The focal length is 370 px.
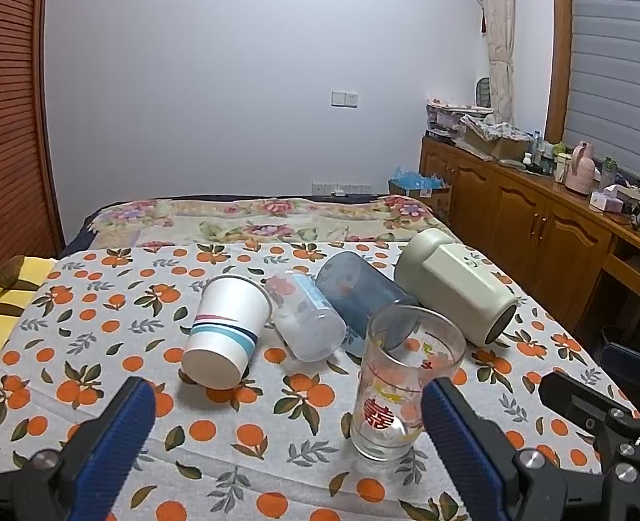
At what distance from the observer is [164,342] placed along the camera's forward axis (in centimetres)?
33.9

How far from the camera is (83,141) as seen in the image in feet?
6.193

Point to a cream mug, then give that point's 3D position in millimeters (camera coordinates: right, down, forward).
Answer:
[457,292], at (148, 33, 378)

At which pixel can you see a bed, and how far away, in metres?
(270,223), 1.367 metres

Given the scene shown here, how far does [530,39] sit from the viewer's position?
176.3cm

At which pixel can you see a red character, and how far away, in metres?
(379, 416), 0.224 metres

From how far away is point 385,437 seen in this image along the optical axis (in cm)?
23.1

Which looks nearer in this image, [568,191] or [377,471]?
[377,471]

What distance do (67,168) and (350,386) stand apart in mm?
2396

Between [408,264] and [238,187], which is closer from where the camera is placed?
[408,264]

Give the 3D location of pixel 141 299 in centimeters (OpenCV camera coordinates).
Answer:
(-20.7, 4.4, 39.7)

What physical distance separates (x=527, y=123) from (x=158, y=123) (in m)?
2.286

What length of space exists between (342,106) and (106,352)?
225.0cm

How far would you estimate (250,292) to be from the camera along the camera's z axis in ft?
1.080

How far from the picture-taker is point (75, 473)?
2.30 inches

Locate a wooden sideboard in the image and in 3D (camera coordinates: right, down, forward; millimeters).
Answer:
[536, 223], at (1023, -186, 1536)

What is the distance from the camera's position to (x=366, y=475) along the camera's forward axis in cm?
23.8

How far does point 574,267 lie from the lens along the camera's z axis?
1324mm

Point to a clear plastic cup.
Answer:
(306, 314)

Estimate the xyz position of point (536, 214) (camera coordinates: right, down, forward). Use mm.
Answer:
(1021, -225, 1530)

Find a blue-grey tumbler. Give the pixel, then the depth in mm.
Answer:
(363, 292), 362 mm

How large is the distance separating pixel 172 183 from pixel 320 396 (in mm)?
2188
